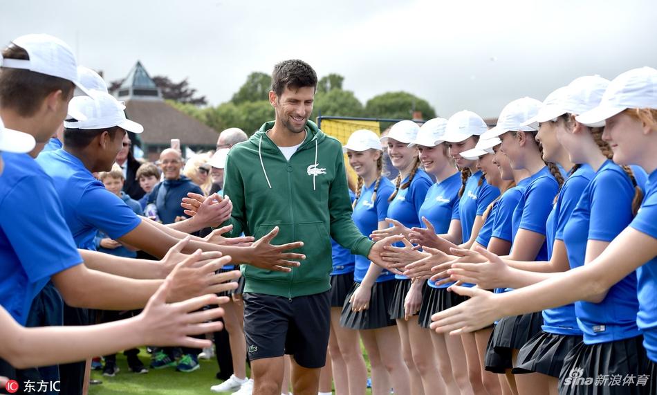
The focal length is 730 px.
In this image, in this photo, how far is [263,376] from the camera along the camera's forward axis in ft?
16.7

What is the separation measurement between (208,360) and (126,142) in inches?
176

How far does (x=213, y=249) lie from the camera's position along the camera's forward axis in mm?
4527

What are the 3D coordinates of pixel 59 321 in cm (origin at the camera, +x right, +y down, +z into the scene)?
(-147, 68, 397)

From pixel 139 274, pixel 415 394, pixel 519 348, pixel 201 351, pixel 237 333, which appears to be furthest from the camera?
pixel 201 351

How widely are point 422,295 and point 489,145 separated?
1.50 meters

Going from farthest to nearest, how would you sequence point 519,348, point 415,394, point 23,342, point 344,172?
1. point 415,394
2. point 344,172
3. point 519,348
4. point 23,342

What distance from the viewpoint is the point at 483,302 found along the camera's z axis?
9.77 feet

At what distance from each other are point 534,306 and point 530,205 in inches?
68.6

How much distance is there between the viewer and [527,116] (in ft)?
17.0

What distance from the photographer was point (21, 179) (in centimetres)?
268

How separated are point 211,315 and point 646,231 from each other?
1777 millimetres

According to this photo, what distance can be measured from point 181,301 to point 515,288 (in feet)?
5.18

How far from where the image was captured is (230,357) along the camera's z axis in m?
8.76

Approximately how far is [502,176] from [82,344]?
149 inches

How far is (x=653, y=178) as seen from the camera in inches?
122

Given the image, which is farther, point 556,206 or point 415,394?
point 415,394

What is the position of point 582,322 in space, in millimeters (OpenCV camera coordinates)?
(1271, 622, 3639)

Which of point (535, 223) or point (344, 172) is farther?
point (344, 172)

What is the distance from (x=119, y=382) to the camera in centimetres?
872

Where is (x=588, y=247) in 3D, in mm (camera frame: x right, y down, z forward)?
(1226, 234, 3426)

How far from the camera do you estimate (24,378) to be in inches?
135

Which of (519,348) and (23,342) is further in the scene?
(519,348)
